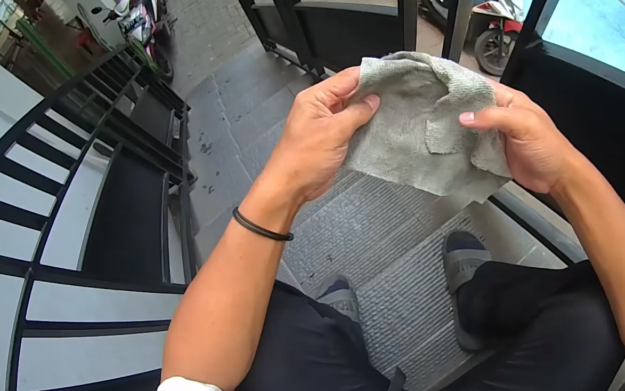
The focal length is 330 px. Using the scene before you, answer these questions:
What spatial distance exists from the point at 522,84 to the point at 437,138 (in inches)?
7.89

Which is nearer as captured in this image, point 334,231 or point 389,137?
point 389,137

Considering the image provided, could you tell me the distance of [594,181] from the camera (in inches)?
7.99

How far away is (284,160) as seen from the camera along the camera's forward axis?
0.867 ft

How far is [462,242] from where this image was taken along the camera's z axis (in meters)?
0.717

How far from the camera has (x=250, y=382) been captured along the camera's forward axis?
0.318 m

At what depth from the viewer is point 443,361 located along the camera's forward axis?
66.6 cm

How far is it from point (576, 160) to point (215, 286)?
13.01 inches

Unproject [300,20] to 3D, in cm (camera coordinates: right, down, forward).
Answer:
(-7.2, -67.4, 114.7)

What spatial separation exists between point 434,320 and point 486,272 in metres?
0.217

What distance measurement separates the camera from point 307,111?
10.40 inches

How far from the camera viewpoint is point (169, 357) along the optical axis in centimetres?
27.1

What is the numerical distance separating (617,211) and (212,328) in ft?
1.229

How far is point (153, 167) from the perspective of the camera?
1.292 m

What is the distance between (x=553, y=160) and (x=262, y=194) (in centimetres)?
24.3

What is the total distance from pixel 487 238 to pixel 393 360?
1.253 ft

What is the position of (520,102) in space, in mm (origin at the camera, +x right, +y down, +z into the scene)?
(177, -84, 236)

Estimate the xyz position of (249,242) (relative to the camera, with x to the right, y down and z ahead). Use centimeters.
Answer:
(-5.4, 3.9, 27.5)

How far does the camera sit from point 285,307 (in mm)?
350
